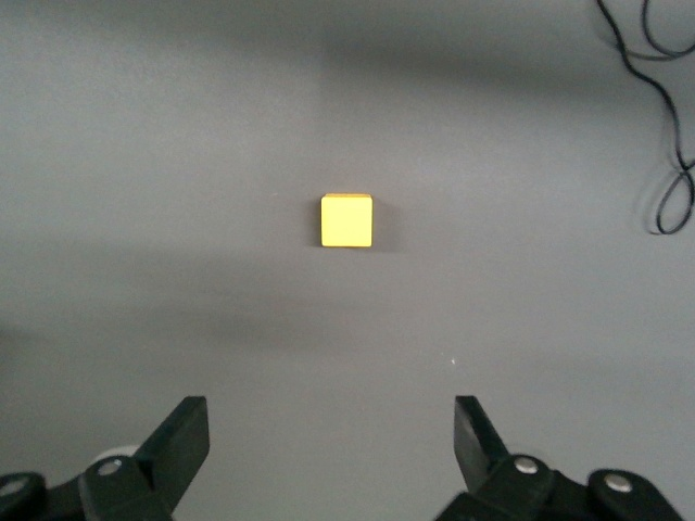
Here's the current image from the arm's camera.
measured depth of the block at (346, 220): 17 inches
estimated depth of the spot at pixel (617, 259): 19 inches
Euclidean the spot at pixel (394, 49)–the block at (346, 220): 7 inches
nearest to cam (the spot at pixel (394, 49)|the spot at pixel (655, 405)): the spot at pixel (394, 49)
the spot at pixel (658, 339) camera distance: 20 inches
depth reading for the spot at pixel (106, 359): 20 inches
